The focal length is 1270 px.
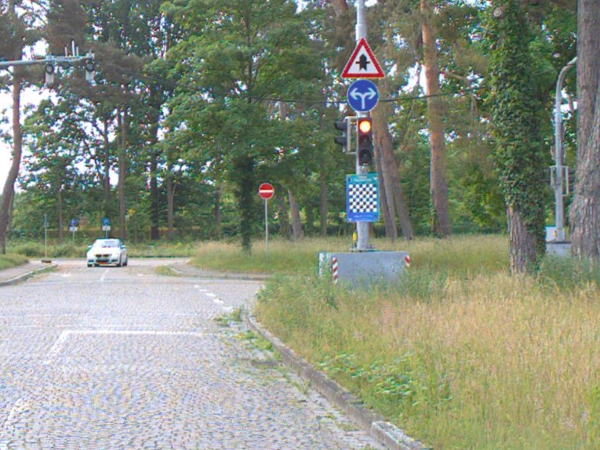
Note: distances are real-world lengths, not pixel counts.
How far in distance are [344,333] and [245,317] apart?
25.7ft

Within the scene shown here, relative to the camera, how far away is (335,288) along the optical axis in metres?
20.6

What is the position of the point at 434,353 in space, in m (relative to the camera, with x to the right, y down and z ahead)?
(1.18, 1.09, 11.48)

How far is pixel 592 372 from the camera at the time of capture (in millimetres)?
8081

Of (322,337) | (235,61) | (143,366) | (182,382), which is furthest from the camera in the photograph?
(235,61)

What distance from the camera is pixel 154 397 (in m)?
12.0

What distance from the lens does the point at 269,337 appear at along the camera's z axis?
61.7ft

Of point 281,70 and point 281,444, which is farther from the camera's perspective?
point 281,70

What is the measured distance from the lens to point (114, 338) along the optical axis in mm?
18614

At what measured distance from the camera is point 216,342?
18.4 meters

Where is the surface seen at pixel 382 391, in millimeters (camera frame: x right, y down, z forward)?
(714, 1394, 11248)

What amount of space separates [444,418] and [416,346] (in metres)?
1.12

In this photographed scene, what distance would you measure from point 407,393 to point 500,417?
2287 millimetres

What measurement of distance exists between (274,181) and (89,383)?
4131 centimetres

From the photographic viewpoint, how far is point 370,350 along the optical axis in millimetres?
14039

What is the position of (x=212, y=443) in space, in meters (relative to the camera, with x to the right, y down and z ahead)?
(-0.65, 1.56, 9.47)

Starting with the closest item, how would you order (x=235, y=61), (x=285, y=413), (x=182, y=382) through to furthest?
(x=285, y=413)
(x=182, y=382)
(x=235, y=61)

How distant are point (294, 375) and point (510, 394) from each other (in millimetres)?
6149

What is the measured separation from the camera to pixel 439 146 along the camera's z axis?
48.2 meters

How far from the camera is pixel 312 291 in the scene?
1973cm

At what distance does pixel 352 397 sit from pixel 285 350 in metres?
4.79

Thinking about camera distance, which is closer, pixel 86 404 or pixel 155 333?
pixel 86 404

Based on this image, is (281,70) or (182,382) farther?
(281,70)
